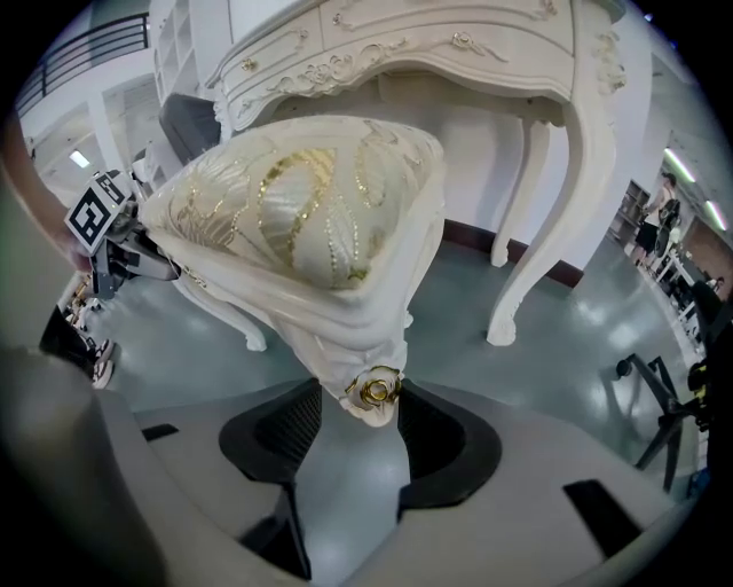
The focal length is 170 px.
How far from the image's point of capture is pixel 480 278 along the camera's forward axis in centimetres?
57.1

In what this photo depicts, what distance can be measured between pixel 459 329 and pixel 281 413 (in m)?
0.50

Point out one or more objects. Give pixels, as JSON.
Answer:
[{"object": "stool", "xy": [297, 218]}]

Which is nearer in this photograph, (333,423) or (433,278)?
(333,423)

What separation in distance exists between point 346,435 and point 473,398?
1.162 ft

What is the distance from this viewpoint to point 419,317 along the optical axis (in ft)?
1.61

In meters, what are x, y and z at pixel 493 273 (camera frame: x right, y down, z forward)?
(0.495, -0.079, 0.582)

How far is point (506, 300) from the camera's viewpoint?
1.093 feet

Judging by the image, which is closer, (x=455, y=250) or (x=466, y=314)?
(x=466, y=314)

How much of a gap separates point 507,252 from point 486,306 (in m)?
0.33

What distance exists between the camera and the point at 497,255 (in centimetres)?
57.5

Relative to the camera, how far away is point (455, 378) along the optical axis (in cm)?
36.8

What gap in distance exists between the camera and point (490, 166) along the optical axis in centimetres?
45.6

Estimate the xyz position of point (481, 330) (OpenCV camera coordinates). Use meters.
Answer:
(0.336, 0.106, 0.442)

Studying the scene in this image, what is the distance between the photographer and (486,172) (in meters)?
0.48

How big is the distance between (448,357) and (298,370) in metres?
0.37

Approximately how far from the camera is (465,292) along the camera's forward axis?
1.754 ft

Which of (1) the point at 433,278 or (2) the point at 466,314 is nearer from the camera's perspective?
(2) the point at 466,314
